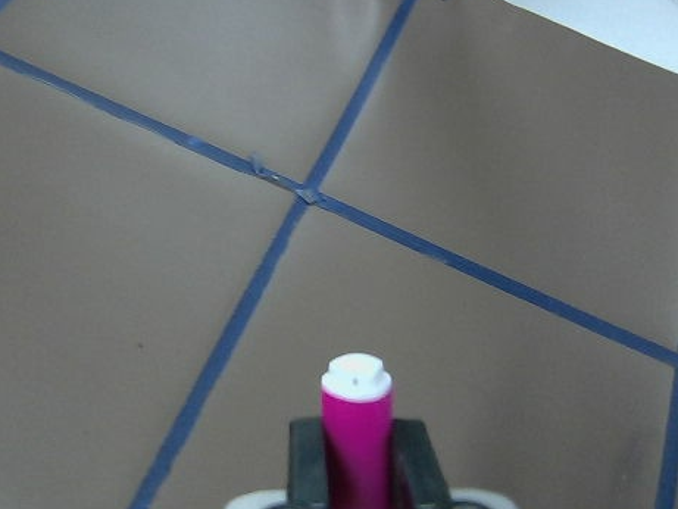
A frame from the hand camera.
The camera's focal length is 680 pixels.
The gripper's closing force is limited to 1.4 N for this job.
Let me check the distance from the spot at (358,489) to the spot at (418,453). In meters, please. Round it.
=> 0.02
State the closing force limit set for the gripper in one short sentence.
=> The closing force limit is 1.4 N.
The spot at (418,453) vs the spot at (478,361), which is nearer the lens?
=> spot at (418,453)
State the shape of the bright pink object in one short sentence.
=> The pink object is cylindrical.
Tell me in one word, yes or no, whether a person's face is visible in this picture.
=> No
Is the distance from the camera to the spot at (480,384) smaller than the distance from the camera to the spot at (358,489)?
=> nope
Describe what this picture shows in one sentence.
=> A bright pink cylinder with a white top is at the bottom of the view between dark gripper parts, above a brownish-grey surface crossed by strips of blue tape.
